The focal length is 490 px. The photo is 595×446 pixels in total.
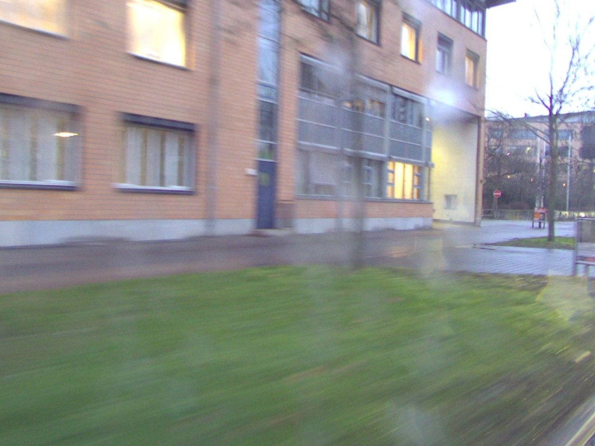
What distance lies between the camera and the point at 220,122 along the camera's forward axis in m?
15.2

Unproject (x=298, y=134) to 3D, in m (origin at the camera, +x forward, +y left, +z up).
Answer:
(18.34, 0.00, 3.16)

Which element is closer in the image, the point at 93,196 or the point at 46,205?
the point at 46,205

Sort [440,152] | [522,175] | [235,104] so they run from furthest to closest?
[522,175] → [440,152] → [235,104]

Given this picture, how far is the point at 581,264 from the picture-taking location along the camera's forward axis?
34.1 ft

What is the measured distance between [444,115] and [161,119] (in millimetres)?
22968

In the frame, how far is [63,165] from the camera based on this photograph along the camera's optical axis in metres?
12.0

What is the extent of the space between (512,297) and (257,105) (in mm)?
10758

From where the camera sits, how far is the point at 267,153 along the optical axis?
56.6ft

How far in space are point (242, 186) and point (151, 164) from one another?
3.31m

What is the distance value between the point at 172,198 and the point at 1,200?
4702 mm

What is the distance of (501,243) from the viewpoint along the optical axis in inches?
719

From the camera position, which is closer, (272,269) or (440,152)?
(272,269)

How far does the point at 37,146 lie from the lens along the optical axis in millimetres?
11425

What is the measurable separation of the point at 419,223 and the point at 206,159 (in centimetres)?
1403

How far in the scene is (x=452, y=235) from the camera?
20.8m

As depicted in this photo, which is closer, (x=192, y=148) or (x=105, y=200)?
(x=105, y=200)

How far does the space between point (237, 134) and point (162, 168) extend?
2.78 m

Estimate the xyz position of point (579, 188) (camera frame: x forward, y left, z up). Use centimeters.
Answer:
(7428, -3885, 470)

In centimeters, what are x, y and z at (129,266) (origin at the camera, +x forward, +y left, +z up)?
(859, 302, -76)

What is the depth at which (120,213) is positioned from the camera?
41.4 feet

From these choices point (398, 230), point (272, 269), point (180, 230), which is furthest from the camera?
point (398, 230)

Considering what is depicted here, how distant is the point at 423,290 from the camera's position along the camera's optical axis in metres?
8.01
